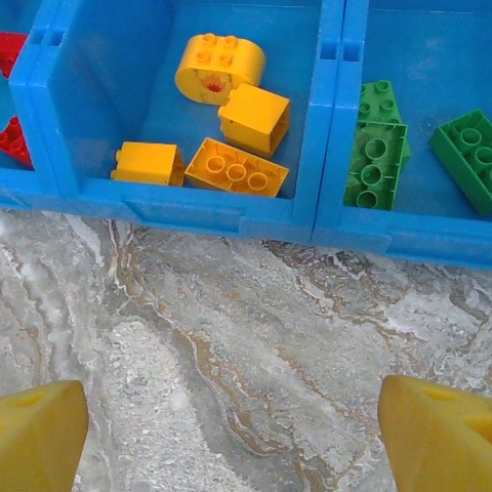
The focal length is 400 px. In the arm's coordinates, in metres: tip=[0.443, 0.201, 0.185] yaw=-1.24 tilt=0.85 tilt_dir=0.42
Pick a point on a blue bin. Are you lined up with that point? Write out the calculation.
Blue bin: pixel (206, 210)
Spot straight below the gripper: (261, 408)
Offset right in the image ≈ -0.024 m
Offset up in the image ≈ 0.106 m
Image right, in the arm's axes = (cos(yaw), sin(yaw)) = (cos(-1.24), sin(-1.24)) = (0.325, -0.946)
Image up, in the arm's axes = (-sin(yaw), cos(yaw)) = (0.946, 0.325)
Move = offset right · image right + offset up · image up = -0.024 · (0.325, -0.946) + 0.106 · (0.946, 0.325) = (0.092, 0.057) m
Goal = tip + move = (0.443, 0.201) + (0.092, 0.057) = (0.535, 0.258) m
Length of the move = √(0.092² + 0.057²) = 0.108 m
Lined up (within 0.02 m)? 0.108 ≥ 0.02, so no
